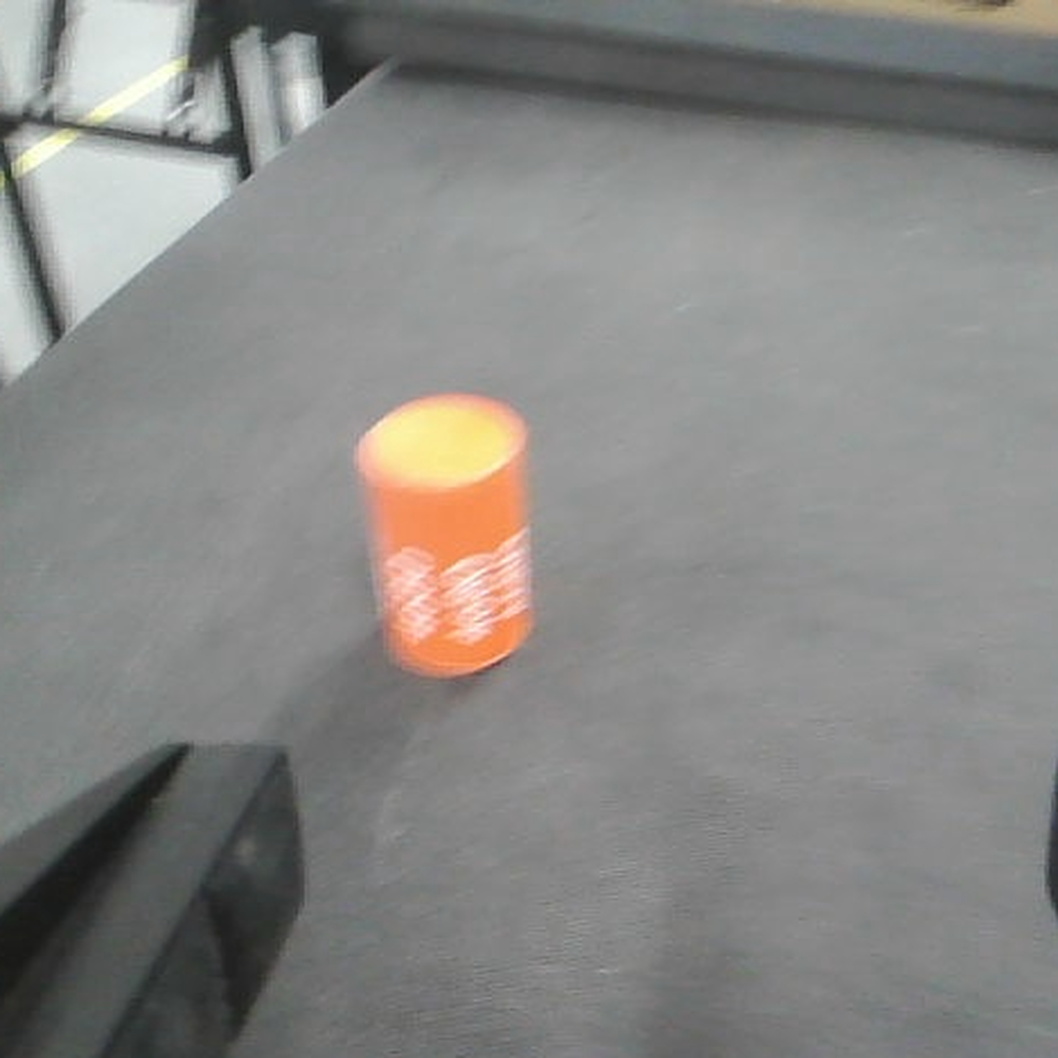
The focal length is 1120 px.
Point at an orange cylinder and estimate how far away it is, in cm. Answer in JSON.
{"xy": [443, 461], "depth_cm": 32.3}
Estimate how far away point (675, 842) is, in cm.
31.6
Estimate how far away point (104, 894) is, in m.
0.090
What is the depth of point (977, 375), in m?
0.528
